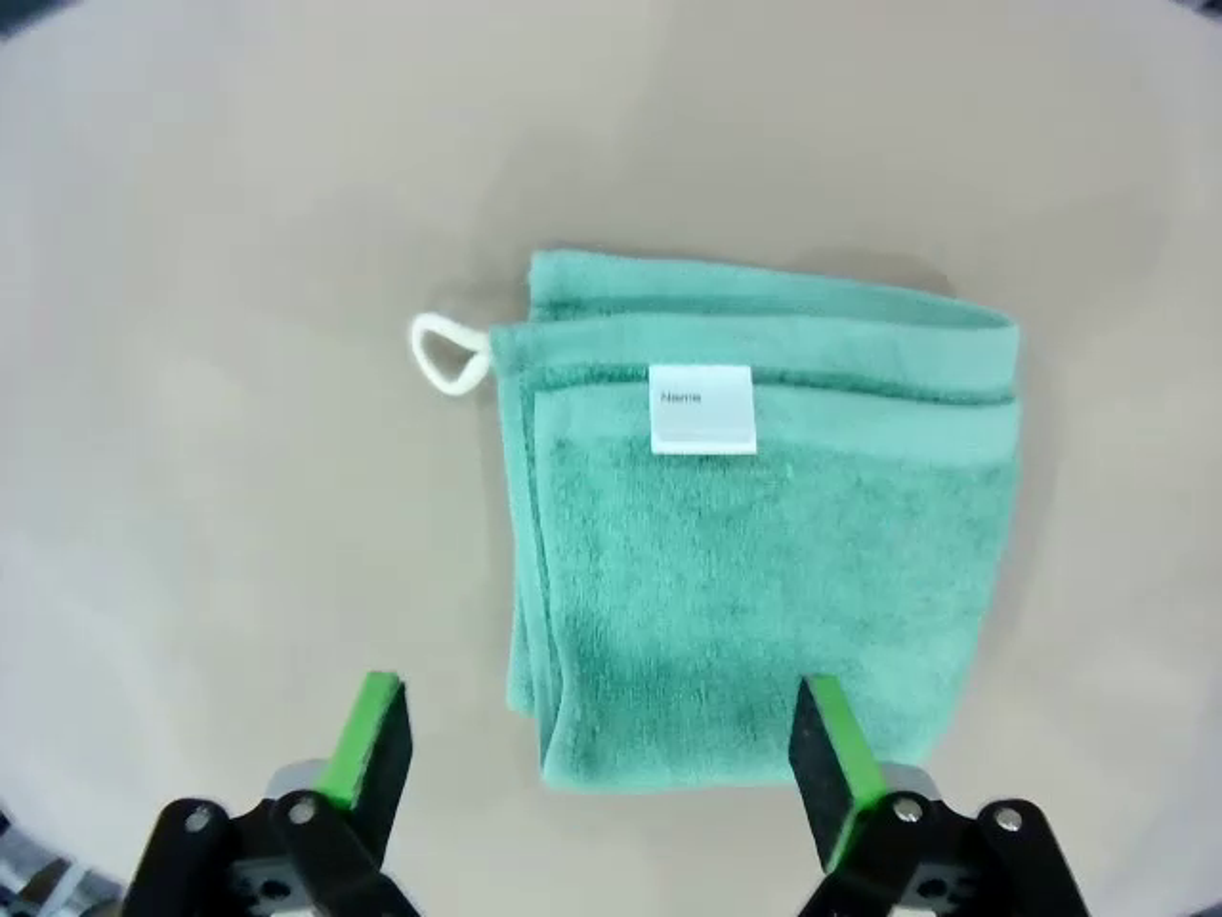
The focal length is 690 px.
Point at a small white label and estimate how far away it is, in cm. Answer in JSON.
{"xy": [701, 405], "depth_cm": 21.4}
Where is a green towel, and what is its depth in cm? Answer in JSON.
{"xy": [690, 583], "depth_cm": 23.5}
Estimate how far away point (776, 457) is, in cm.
21.7
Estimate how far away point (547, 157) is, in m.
0.20
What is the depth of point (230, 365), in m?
0.24
